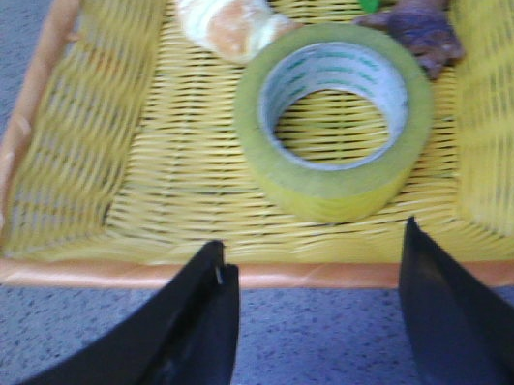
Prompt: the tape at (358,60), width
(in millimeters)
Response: 108

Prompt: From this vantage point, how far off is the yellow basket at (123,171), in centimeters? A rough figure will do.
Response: 30

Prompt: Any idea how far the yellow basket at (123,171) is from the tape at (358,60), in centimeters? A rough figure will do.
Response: 16

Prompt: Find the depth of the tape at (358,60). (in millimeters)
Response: 290

